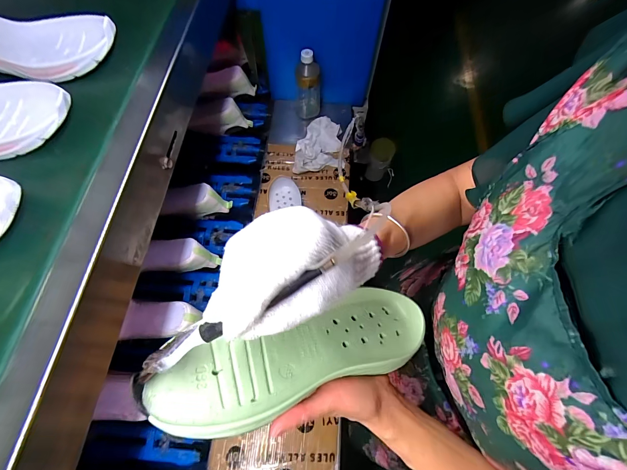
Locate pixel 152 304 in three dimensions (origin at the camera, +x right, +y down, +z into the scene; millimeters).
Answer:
(-330, 143, 604)

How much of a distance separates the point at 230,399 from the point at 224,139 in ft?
2.553

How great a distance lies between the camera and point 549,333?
17.4 centimetres

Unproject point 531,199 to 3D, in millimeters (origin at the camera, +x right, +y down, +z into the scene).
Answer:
(151, -24, 204)

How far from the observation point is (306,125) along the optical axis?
32.68 inches

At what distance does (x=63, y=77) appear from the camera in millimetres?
365

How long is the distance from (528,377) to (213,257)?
0.613 metres

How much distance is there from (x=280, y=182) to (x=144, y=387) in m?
0.558

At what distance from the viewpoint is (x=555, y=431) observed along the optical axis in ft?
0.544

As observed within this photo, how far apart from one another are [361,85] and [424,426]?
1.045 meters

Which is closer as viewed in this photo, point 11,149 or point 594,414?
point 594,414

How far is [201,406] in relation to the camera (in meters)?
0.221

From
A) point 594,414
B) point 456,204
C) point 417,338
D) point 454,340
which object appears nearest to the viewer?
point 594,414

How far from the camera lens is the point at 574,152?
0.604 ft

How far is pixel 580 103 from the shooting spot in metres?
0.193

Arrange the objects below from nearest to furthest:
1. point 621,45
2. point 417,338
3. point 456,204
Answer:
point 621,45 < point 417,338 < point 456,204

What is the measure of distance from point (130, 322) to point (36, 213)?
351mm

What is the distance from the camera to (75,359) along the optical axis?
57.1cm

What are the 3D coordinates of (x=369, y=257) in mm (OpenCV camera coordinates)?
(50, 20, 263)

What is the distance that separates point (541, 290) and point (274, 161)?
0.688m

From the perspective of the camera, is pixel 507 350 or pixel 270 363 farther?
pixel 270 363

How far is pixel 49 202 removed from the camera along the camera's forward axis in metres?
0.321

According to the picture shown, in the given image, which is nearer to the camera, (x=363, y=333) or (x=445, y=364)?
(x=445, y=364)
